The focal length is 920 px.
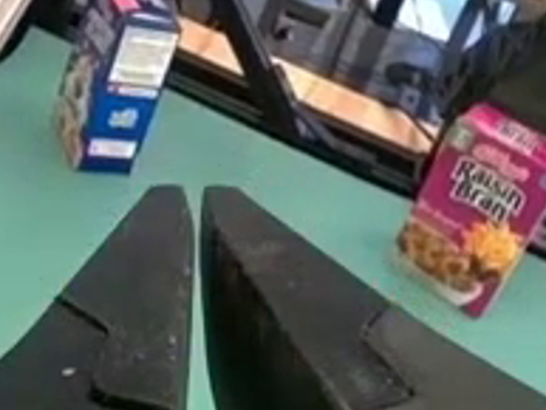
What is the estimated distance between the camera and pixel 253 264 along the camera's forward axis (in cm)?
8.5

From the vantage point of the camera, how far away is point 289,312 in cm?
7.6

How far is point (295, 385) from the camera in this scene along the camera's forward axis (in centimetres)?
7.1

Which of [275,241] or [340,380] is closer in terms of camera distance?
[340,380]

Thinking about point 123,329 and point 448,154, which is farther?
point 448,154

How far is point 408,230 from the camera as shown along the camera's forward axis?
0.656 metres

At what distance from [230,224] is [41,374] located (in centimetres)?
3.4

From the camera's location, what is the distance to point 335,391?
6.5 cm

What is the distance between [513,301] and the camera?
27.13 inches

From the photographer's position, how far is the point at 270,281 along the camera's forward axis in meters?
0.082

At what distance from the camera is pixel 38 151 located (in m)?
0.628

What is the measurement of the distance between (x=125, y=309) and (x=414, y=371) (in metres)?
0.022

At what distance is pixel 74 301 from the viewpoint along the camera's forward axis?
0.075m

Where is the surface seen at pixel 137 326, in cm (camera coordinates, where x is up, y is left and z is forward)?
(-0.9, 1.1, 7.2)

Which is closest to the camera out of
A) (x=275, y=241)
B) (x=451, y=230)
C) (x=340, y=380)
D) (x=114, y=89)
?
(x=340, y=380)

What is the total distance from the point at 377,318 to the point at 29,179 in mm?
547

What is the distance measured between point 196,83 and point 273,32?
7.800ft

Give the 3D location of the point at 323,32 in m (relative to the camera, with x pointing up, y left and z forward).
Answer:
(0.557, -0.159, 2.980)

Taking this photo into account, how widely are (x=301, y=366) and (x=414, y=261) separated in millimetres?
599

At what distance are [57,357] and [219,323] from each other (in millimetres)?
28

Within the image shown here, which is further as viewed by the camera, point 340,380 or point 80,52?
point 80,52

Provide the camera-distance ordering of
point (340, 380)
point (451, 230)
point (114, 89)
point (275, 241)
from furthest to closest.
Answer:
point (451, 230), point (114, 89), point (275, 241), point (340, 380)

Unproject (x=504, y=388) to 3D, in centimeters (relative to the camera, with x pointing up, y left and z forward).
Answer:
(-1.2, -1.5, 6.7)
